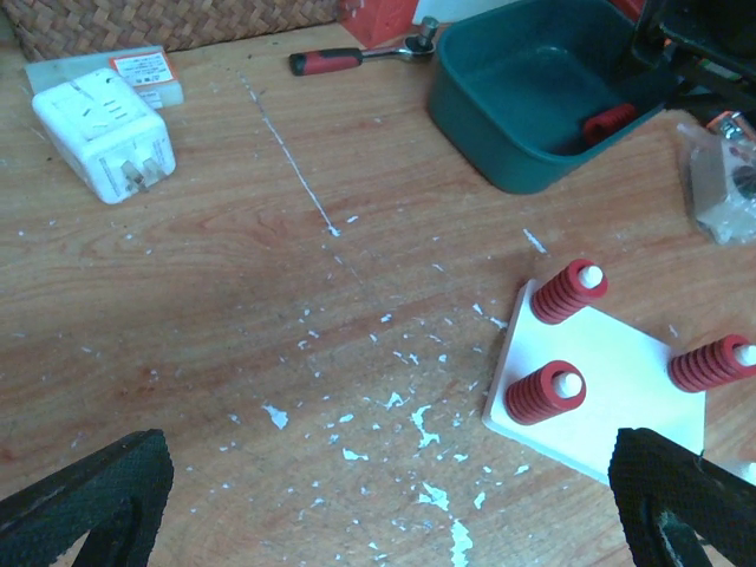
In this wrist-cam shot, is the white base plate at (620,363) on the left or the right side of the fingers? right
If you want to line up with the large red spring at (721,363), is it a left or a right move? right
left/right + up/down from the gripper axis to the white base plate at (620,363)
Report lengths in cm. 17.4 right; 12.8 down
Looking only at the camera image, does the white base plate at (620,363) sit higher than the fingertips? yes
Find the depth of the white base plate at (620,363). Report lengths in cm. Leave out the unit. 34.5
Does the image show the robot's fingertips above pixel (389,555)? yes
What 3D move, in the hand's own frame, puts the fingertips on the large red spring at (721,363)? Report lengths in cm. 22.5 right; 10.7 down; 18.8 forward
